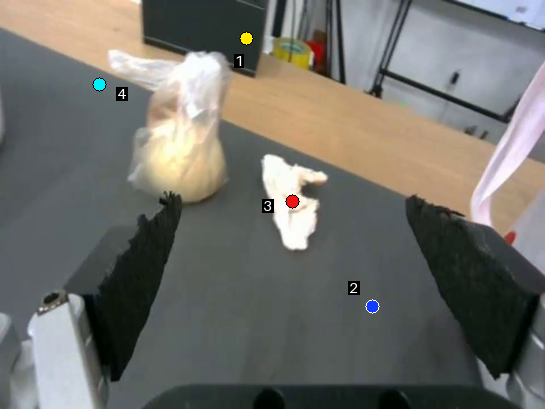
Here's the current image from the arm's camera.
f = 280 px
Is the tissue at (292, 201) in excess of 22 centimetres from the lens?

yes

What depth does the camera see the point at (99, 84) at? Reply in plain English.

Looking through the camera, the point at (99, 84) is about 35.5 centimetres away.

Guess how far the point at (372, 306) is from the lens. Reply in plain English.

Looking through the camera, the point at (372, 306) is about 24.9 centimetres away.

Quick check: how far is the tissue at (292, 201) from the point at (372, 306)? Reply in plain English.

The point at (372, 306) lies at a distance from the tissue at (292, 201) of about 10.5 centimetres.

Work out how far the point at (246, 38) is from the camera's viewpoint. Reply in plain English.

The point at (246, 38) sits 46.9 centimetres from the camera.

